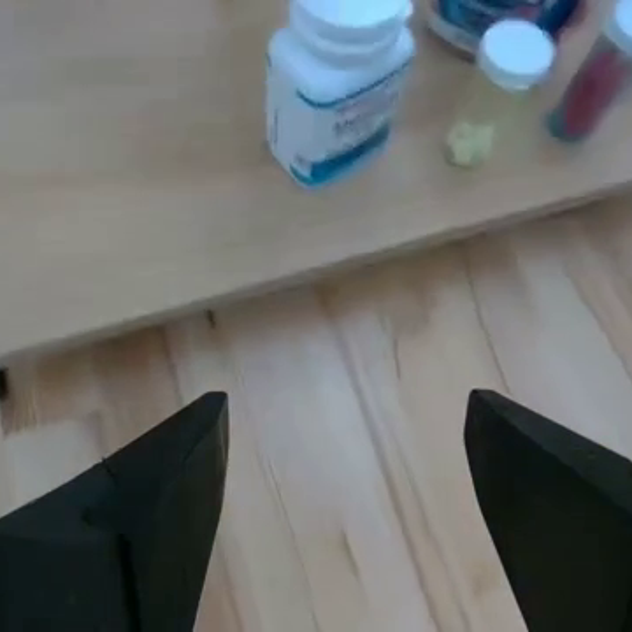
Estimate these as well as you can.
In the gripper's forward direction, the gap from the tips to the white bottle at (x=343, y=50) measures 10.9 cm.
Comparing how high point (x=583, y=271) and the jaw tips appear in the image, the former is higher.
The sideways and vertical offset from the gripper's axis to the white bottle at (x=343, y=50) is 0.3 cm to the right and 7.2 cm up.
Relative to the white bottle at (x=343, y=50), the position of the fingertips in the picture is lower.
